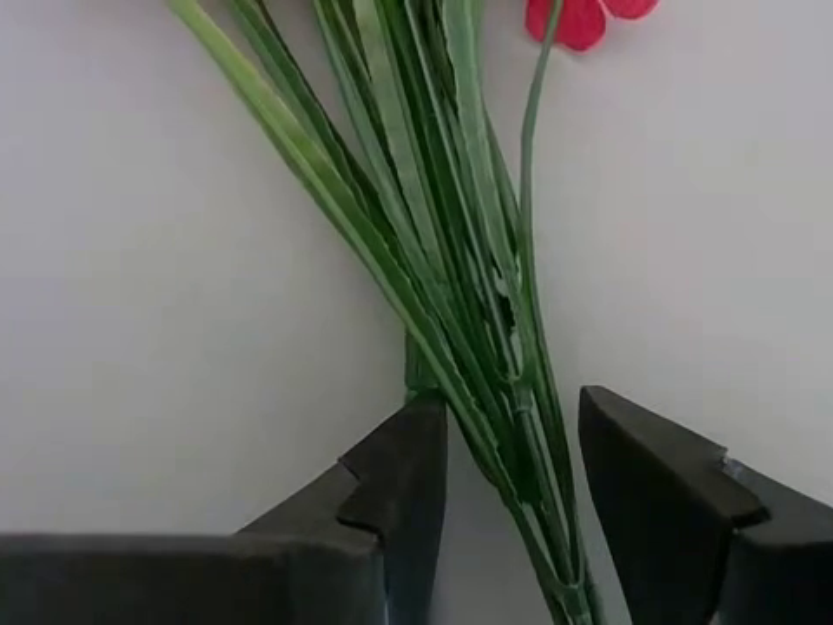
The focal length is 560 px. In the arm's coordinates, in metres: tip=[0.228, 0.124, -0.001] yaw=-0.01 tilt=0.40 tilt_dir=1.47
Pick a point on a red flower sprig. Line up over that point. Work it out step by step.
Red flower sprig: at (436, 226)
Spot straight below the gripper: (508, 414)
Offset right in the image: about -0.014 m
Offset up in the image: about 0.037 m
Image right, in the arm's axes = (cos(yaw), sin(yaw)) = (cos(-0.01), sin(-0.01)) = (1.000, -0.010)
Image up, in the arm's axes = (-sin(yaw), cos(yaw)) = (0.010, 1.000)
Move = offset right * image right + offset up * image up = -0.014 * (1.000, -0.010) + 0.037 * (0.010, 1.000) = (-0.014, 0.037) m
Target = tip + move = (0.228, 0.124) + (-0.014, 0.037) = (0.214, 0.161) m
Length of the move = sqrt((-0.014)^2 + 0.037^2) = 0.040 m
Lined up to begin with (within 0.02 m)? 0.040 >= 0.02, so no
